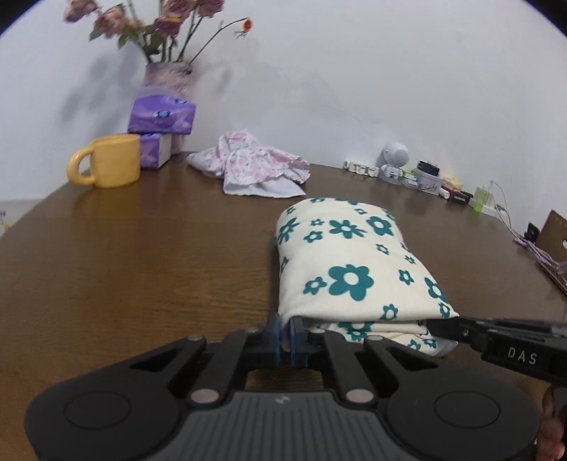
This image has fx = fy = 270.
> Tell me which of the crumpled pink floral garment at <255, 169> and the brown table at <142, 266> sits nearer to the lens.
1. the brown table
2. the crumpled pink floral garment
1.
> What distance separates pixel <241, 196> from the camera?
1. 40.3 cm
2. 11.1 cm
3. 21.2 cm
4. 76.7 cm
1.
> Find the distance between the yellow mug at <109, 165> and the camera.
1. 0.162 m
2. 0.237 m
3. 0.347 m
3.
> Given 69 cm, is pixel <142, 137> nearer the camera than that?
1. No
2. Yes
2.
